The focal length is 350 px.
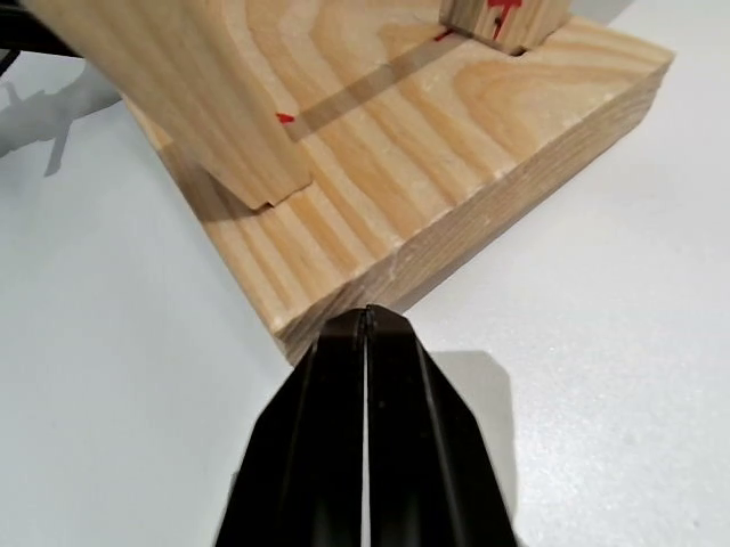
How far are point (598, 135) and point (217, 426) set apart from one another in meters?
0.167

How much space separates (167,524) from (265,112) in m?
0.139

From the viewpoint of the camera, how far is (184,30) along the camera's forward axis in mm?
66

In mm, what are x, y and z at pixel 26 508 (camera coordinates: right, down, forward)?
(-145, 93, 144)

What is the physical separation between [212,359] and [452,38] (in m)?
0.157

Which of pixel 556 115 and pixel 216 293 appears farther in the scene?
pixel 216 293

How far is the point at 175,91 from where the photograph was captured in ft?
0.238

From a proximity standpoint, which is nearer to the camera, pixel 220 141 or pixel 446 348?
pixel 220 141

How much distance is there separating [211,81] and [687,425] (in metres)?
0.141

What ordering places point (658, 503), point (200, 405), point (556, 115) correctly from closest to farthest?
point (658, 503) < point (556, 115) < point (200, 405)

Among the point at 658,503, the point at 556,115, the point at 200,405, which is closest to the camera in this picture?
the point at 658,503

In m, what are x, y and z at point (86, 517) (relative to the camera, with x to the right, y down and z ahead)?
(-0.108, 0.088, 0.133)

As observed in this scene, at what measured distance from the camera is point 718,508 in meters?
0.079

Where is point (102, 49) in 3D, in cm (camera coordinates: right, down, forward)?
(-4.8, -4.5, 6.3)

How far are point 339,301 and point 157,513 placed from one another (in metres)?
0.104

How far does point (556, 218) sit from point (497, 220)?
2.2cm

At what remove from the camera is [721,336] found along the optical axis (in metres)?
0.093

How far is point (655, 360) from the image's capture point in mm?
96

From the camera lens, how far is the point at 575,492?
3.54 inches

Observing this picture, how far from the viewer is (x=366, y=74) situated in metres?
0.131

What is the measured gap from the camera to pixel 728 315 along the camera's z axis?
9.4cm

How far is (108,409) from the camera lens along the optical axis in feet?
0.490
